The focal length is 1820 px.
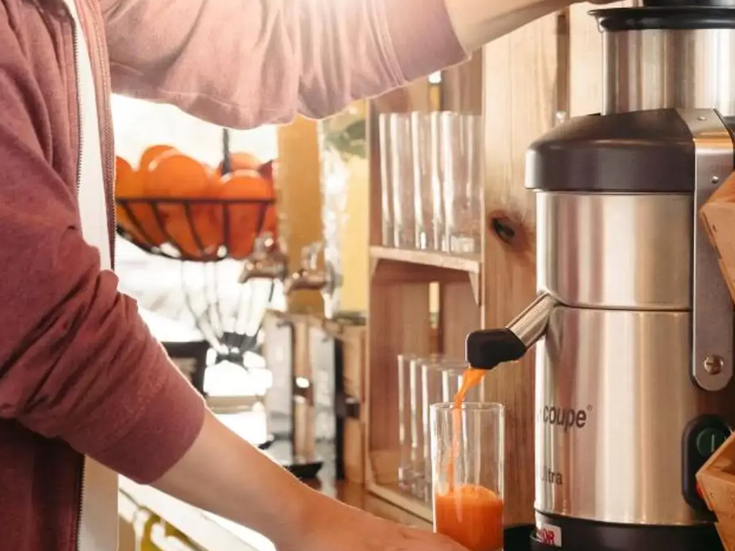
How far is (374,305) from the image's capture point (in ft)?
7.60

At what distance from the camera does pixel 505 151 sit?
2.05 meters

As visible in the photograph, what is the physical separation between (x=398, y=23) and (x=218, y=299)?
4.87 ft

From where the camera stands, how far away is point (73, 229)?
1299 millimetres

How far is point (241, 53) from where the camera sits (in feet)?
6.42

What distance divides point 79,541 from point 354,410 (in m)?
0.87

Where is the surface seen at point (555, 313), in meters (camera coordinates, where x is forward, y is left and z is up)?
(1.67, -0.17, -0.03)

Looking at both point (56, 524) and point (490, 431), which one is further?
point (490, 431)

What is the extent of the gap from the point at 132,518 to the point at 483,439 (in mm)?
1100

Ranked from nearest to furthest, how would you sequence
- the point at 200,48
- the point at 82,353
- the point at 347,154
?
the point at 82,353, the point at 200,48, the point at 347,154

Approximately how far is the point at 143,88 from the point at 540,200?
1.68 feet

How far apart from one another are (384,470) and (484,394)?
350mm

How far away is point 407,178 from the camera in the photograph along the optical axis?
7.27 ft

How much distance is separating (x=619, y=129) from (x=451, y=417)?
1.05ft

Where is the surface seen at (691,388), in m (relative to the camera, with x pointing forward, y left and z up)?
(1.62, -0.28, -0.10)

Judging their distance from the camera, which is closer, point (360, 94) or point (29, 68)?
point (29, 68)

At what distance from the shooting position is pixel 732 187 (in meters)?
1.55

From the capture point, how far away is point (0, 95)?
129cm

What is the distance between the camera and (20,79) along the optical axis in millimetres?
1320

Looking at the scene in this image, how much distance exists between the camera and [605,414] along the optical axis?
1.63 meters

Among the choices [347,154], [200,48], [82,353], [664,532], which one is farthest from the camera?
[347,154]

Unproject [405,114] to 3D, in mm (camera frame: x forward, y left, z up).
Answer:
(2256, -47, 200)

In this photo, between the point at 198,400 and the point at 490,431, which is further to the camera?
the point at 490,431
